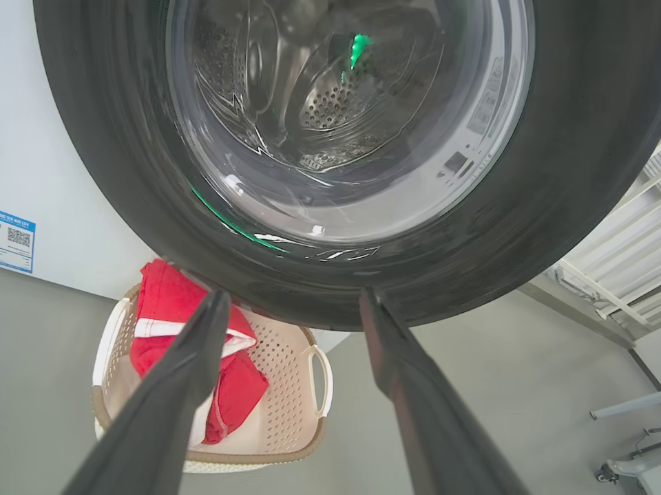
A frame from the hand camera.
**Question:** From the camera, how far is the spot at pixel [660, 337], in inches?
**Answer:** Relative to the camera, the spot at pixel [660, 337] sits at a depth of 76.7 inches.

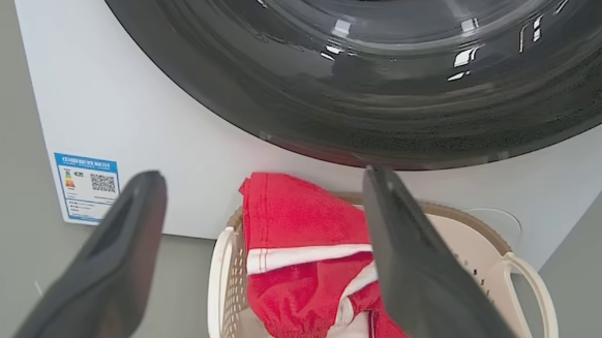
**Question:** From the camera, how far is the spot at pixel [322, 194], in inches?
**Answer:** Relative to the camera, the spot at pixel [322, 194] sits at a depth of 20.4 inches.

